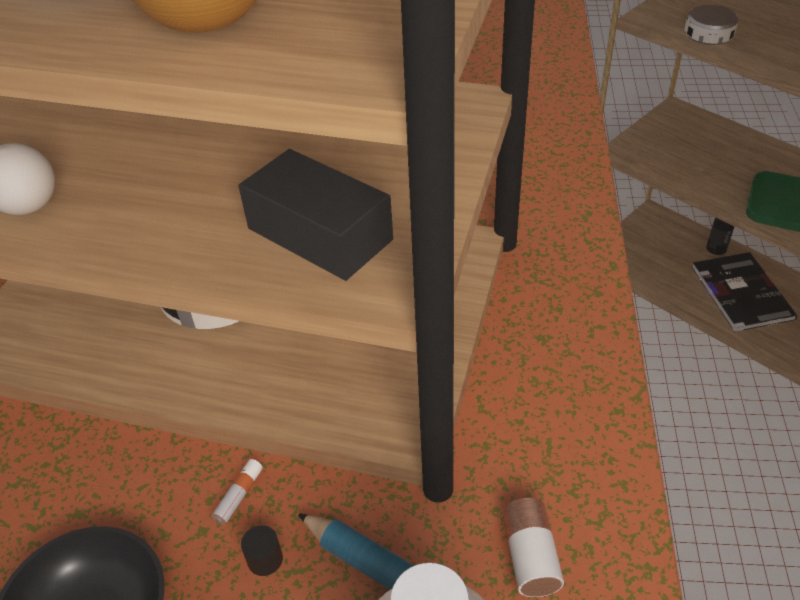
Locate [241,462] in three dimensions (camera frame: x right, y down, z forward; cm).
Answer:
(-10.5, 10.8, 55.2)

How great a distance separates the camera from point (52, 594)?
48.7cm

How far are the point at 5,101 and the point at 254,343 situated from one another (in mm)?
250

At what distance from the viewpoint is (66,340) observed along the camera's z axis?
61.4cm

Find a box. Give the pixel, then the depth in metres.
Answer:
[317, 213], 0.444 metres

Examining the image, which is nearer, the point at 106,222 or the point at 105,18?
the point at 105,18

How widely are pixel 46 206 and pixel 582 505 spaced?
0.380 meters

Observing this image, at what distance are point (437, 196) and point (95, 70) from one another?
0.162 metres

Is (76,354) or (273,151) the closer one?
(273,151)

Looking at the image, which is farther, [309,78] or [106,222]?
[106,222]

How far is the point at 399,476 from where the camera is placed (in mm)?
533

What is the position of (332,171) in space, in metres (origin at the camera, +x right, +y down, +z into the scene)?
(-0.038, -0.072, 0.470)

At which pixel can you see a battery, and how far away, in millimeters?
(237,491), 525 millimeters

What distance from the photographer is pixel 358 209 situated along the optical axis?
0.445 metres

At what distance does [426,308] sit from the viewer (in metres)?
0.399

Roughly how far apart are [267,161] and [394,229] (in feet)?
0.355

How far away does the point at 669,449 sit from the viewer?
1590 millimetres

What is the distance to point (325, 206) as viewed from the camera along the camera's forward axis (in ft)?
1.471

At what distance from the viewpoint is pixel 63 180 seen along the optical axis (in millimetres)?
531
